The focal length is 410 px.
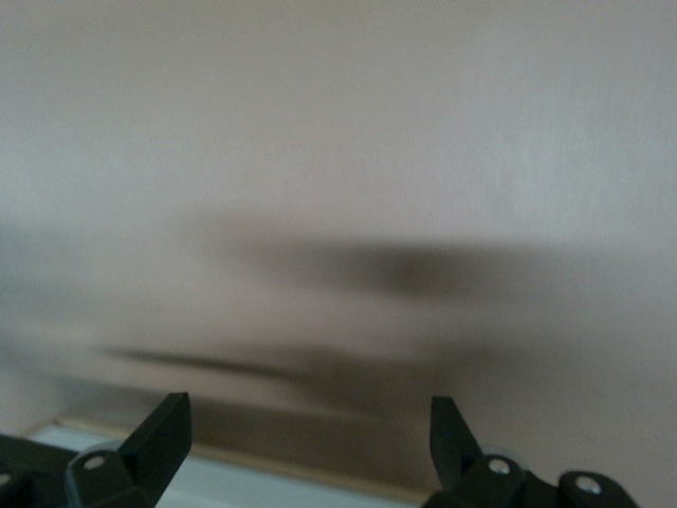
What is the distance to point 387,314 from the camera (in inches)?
9.54

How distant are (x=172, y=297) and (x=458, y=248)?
20.2cm

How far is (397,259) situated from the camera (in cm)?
23.7

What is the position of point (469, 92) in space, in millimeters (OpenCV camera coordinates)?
(68, -86, 215)

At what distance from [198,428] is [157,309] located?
0.304 feet

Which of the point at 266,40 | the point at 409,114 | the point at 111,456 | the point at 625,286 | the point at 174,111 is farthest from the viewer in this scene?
the point at 174,111

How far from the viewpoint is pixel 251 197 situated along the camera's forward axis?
26.6 centimetres

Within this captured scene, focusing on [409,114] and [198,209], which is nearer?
[409,114]

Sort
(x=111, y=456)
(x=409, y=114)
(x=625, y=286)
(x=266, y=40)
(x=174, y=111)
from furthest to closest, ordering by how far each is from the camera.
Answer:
(x=174, y=111)
(x=266, y=40)
(x=409, y=114)
(x=625, y=286)
(x=111, y=456)

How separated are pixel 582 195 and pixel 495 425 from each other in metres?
0.131

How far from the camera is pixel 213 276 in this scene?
282mm

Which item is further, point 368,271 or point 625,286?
point 368,271

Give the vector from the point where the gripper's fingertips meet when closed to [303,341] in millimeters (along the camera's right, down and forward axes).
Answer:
(-14, -5, 100)

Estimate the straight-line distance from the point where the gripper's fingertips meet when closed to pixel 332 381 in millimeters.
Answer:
97

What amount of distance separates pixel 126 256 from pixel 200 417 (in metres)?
0.132

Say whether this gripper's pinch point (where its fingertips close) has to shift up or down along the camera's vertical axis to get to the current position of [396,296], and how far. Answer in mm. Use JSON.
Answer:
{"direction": "up", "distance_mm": 36}

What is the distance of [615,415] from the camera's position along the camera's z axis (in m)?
0.204

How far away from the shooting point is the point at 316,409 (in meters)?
0.265

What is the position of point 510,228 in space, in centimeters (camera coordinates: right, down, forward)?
(8.8, -1.4, 21.3)

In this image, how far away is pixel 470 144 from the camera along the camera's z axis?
21.7 centimetres

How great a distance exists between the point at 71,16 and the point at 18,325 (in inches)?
10.18

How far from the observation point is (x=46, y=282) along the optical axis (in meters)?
0.338

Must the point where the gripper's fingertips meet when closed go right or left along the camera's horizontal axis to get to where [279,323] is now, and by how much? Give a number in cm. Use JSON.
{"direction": "left", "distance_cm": 2.9}

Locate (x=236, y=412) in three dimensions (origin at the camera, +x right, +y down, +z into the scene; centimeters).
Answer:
(-7.4, 11.0, 28.7)

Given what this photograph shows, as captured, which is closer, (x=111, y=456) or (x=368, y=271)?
(x=111, y=456)

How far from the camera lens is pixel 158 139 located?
286mm

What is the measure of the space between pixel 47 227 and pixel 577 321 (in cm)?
38.6
